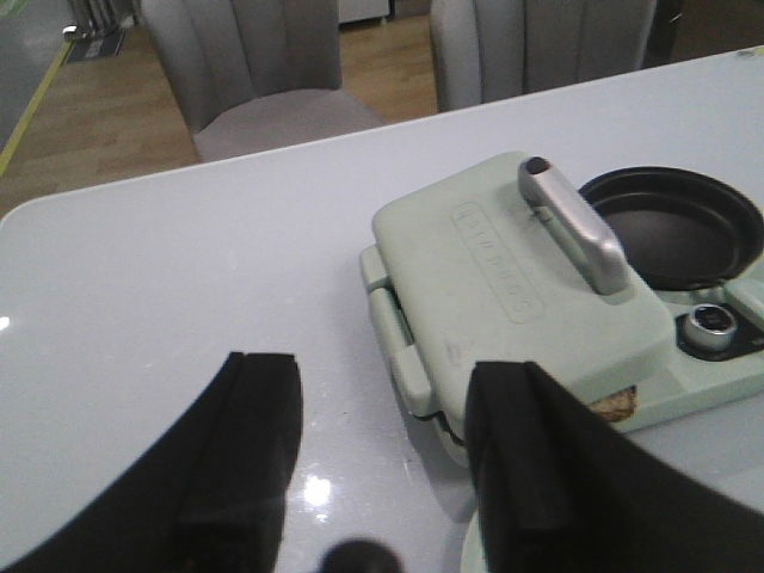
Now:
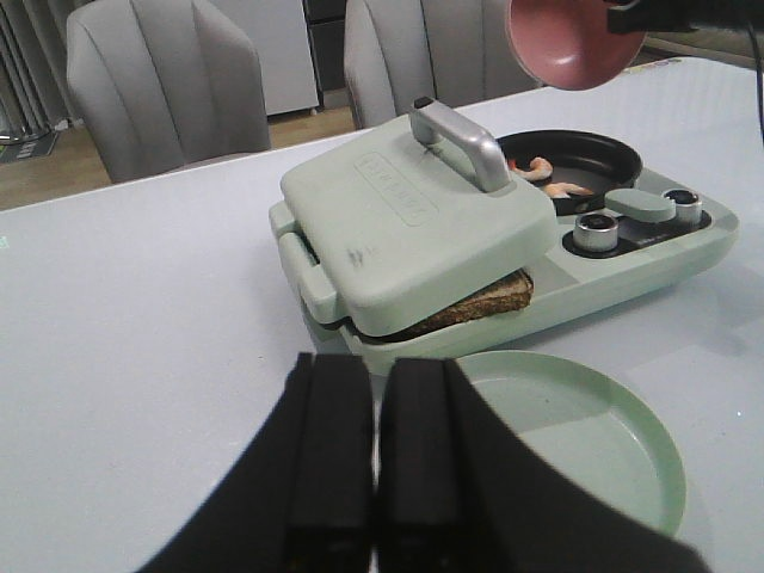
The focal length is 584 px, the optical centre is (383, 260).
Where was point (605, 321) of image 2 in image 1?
[704, 415]
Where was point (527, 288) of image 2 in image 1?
[630, 403]
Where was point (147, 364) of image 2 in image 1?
hidden
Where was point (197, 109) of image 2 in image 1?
[269, 41]
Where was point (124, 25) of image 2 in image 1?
out of view
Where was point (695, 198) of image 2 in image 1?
out of view
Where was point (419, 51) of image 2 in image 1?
out of view
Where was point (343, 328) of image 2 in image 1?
[435, 420]
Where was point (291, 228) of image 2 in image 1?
[383, 283]
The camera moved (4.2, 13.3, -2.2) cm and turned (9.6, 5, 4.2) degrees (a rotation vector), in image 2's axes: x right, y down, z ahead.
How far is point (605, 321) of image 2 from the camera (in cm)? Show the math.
Match in image 1: (704, 415)
Lens distortion: small
Without the rotation = (704, 415) rotated by (-9.6, -5, -4.2) degrees = (670, 493)
Disparity in y = 493 - 321 = 172 px
Pixels from centre = 493 - 260 = 233 px
Depth = (focal length * move down - pixels from centre * move ahead) / disparity = (584 * 13.3 - 233 * (-2.2)) / 172 = (7767.2 - (-512.6)) / 172 = 8279.8 / 172 = 48.1 cm
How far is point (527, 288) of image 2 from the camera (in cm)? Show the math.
Match in image 1: (630, 403)
Lens distortion: small
Without the rotation = (630, 403) rotated by (-9.6, -5, -4.2) degrees = (597, 488)
Disparity in y = 488 - 288 = 200 px
Pixels from centre = 488 - 260 = 228 px
Depth = (focal length * move down - pixels from centre * move ahead) / disparity = (584 * 13.3 - 228 * (-2.2)) / 200 = (7767.2 - (-501.6)) / 200 = 8268.8 / 200 = 41.3 cm
